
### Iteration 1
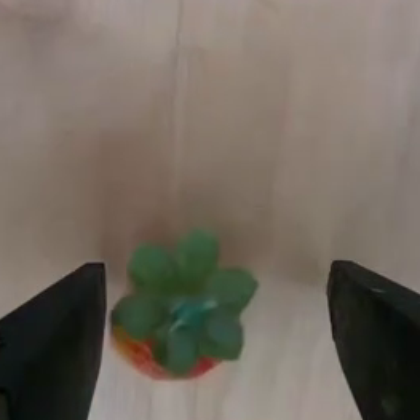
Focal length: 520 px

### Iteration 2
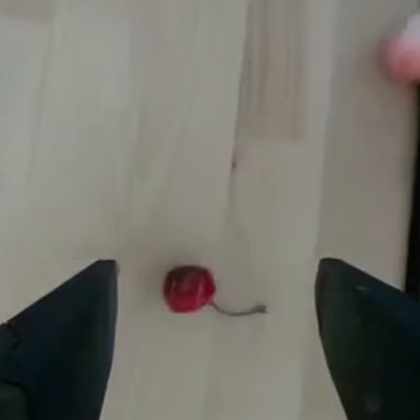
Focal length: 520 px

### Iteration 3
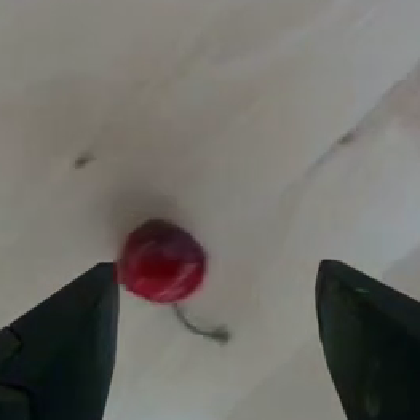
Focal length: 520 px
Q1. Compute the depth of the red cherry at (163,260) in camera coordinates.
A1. 14.1 centimetres


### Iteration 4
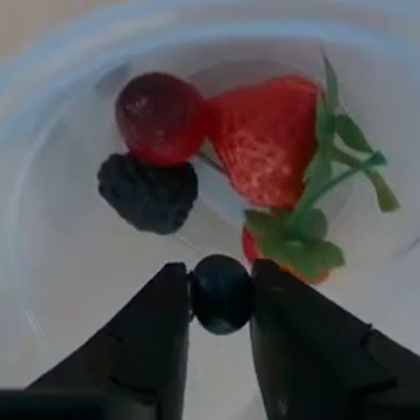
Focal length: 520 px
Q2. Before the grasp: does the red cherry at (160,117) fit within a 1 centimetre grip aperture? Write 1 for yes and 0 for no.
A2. 0

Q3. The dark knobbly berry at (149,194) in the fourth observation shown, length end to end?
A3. 2.6 centimetres

